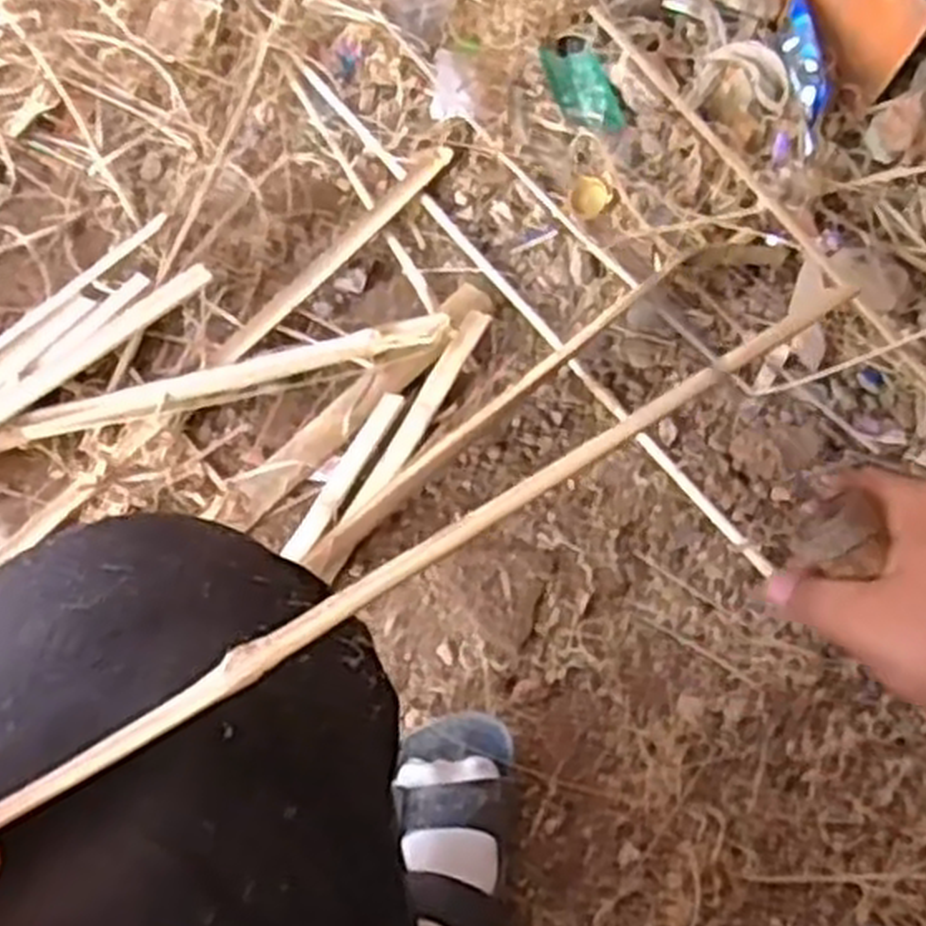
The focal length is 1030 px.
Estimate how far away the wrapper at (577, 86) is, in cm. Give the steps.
Edge pixels: (557, 45), (605, 133)
Actual span ≈ 10.1 cm
Span in pixels = √((605 - 557)² + (133 - 45)²) = 100 px
Depth = focal length × actual span / span in pixels = 1030 × 10.1 / 100 = 104.0 cm
